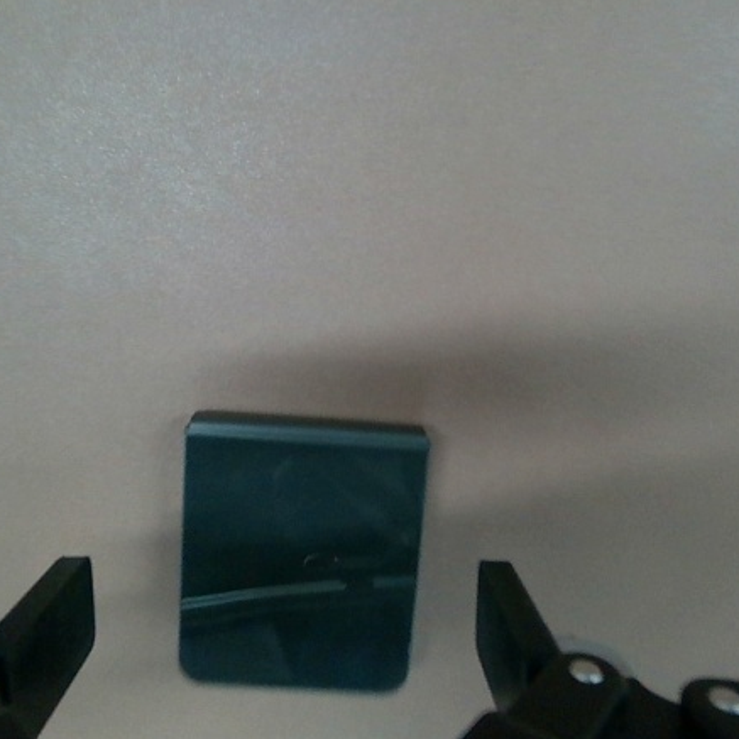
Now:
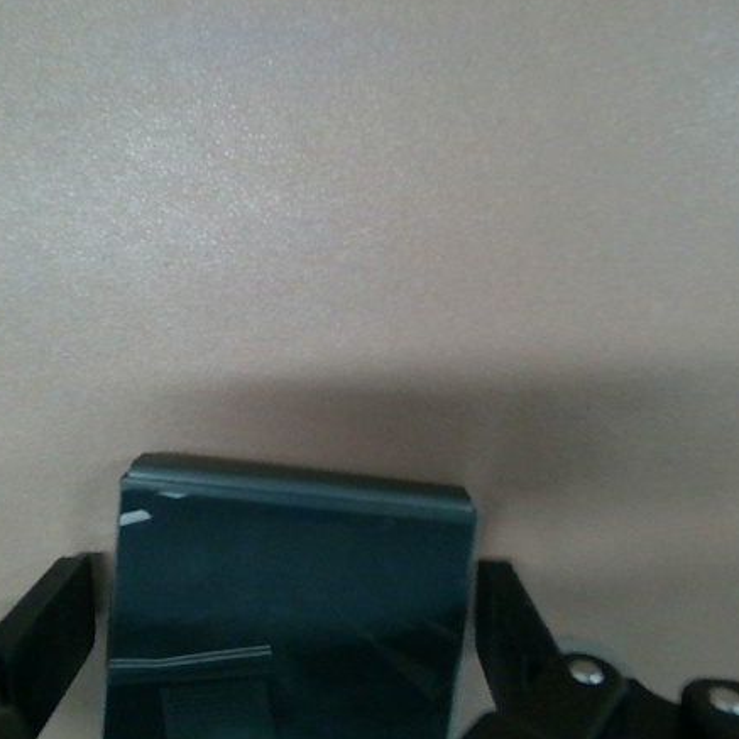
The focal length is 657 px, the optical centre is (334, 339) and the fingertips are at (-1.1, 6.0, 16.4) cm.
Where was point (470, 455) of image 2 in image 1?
[427, 403]
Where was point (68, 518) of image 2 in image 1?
[144, 460]
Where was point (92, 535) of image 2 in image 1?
[163, 472]
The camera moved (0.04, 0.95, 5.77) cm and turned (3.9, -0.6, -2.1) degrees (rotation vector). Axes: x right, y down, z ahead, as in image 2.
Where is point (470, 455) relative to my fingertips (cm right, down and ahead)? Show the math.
Same point in image 1: (427, 403)
Lens distortion: small
Without the rotation = (427, 403) rotated by (-3.9, 0.6, 2.1) degrees = (432, 452)
Parallax in x = 432 - 470 = -38 px
Pixels from centre = 432 - 334 = 98 px
Depth = (focal length × move right - pixels from centre × move ahead) / parallax = (657 × 0.04 - 98 × 5.77) / (-38) = (26.28 - 565.46) / (-38) = -539.18 / (-38) = 14.2 cm
Right of the camera = (x - centre x) × depth / focal length = (470 - 334) × 14.2 / 657 = 2.9 cm
Down from the camera = (y - centre y) × depth / focal length = (455 - 339) × 14.2 / 657 = 2.5 cm
Offset = (right, down, depth) - fingertips = (2.9, 2.5, 14.2) - (-1.1, 6.0, 16.4) = (4.0, -3.5, -2.2) cm
Between the fingers? no
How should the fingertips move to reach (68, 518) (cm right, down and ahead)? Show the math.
Same point in image 1: (144, 460)
Lens distortion: small
Without the rotation = (144, 460) rotated by (-3.9, 0.6, 2.1) degrees = (144, 499)
Parallax in x = 144 - 68 = 76 px
Pixels from centre = 144 - 334 = -190 px
Depth = (focal length × move right - pixels from centre × move ahead) / parallax = (657 × 0.04 - (-190) × 5.77) / 76 = (26.28 - (-1096.3)) / 76 = 1122.58 / 76 = 14.8 cm
Right of the camera = (x - centre x) × depth / focal length = (68 - 334) × 14.8 / 657 = -6.0 cm
Down from the camera = (y - centre y) × depth / focal length = (518 - 339) × 14.8 / 657 = 4.0 cm
Offset = (right, down, depth) - fingertips = (-6.0, 4.0, 14.8) - (-1.1, 6.0, 16.4) = (-4.9, -2.0, -1.6) cm
Between the fingers? no
